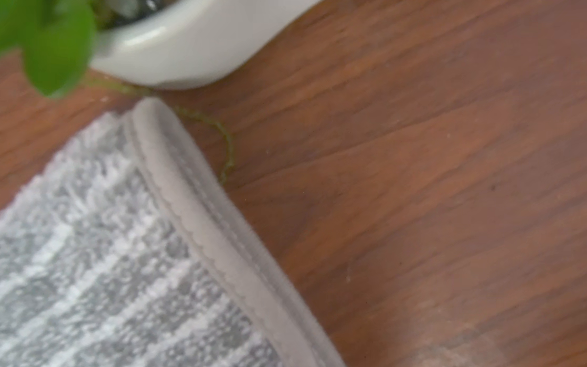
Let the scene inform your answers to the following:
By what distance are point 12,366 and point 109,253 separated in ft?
0.159

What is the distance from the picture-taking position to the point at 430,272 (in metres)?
0.108

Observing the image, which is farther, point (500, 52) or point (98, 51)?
point (500, 52)

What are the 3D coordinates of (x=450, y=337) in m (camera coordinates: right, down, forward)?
(0.049, 0.045, 0.106)

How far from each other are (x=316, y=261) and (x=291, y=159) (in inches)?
1.24

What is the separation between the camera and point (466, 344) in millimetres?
106

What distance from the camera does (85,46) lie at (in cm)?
6.8

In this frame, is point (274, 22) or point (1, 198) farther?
point (1, 198)

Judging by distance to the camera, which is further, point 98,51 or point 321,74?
point 321,74

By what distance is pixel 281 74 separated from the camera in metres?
0.114

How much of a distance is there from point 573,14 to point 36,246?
6.59 inches

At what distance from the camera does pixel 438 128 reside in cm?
10.8

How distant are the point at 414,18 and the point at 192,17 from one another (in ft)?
0.222

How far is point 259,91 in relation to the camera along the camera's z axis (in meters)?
0.114

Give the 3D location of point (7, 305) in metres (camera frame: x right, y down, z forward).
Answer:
(-0.087, 0.035, 0.104)

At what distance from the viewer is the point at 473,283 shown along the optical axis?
10.6cm

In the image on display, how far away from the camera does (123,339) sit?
0.324ft

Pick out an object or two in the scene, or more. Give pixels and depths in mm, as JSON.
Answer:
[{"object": "white plant pot", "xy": [273, 3], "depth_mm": 90}]
